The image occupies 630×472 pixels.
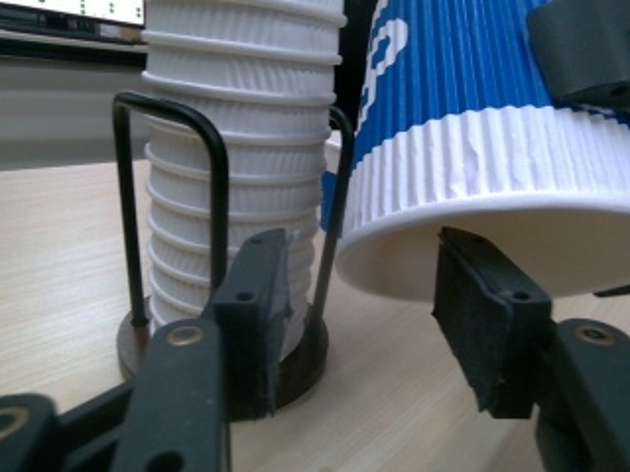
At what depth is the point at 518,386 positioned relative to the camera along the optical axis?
0.241 feet

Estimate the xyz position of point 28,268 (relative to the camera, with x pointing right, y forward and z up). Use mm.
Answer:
(-185, 277, -21)

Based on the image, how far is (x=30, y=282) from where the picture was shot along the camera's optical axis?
26.3 centimetres

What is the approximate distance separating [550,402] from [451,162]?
0.165 feet

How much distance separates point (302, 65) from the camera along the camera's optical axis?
154mm

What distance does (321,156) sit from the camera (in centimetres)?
18.3

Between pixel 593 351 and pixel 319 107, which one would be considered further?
pixel 319 107

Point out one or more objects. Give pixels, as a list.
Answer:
- black wire holder [217,177]

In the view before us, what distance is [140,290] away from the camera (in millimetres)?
214

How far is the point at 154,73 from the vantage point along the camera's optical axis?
15.9 cm

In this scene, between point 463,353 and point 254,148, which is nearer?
point 463,353

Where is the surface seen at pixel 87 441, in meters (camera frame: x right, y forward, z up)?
(-0.035, 0.065, -0.031)

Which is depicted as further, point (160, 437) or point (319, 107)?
point (319, 107)

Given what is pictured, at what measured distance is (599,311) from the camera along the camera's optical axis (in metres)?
0.318

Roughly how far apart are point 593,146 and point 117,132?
17.1cm

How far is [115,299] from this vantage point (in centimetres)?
25.7

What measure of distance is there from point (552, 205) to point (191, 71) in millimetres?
121

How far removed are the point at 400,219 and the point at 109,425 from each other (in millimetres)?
69
